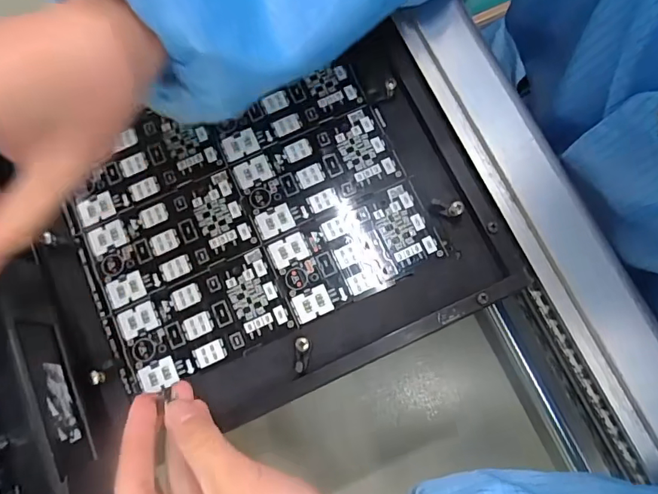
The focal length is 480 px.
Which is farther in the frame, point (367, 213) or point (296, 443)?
point (296, 443)

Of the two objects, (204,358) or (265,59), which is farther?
(204,358)

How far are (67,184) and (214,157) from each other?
0.135 m

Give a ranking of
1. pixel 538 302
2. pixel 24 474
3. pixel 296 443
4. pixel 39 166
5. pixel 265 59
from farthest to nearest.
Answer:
1. pixel 296 443
2. pixel 538 302
3. pixel 24 474
4. pixel 265 59
5. pixel 39 166

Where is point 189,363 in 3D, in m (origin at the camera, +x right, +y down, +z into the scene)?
(-0.082, 0.069, 0.284)

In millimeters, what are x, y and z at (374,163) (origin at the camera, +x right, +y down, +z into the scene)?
(29, -53, 303)

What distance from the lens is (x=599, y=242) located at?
0.912 feet

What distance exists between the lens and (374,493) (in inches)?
13.69

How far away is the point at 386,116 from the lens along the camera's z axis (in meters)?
0.310

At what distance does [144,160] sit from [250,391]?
0.163m

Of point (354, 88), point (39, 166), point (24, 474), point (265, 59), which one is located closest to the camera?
point (39, 166)

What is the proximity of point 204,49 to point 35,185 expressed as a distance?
0.264 feet

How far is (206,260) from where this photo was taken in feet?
0.975

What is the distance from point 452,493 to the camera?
200 mm

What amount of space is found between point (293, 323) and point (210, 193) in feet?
0.325

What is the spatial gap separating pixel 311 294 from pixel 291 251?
3.0 cm

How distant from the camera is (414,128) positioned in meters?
0.306

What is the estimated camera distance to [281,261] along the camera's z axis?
0.294 metres

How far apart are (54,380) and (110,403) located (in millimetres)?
55

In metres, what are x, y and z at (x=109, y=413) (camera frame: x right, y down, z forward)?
(-0.125, 0.095, 0.275)

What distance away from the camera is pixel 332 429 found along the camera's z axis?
378 millimetres

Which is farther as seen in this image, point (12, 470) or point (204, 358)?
point (204, 358)

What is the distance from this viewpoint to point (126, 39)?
184 millimetres
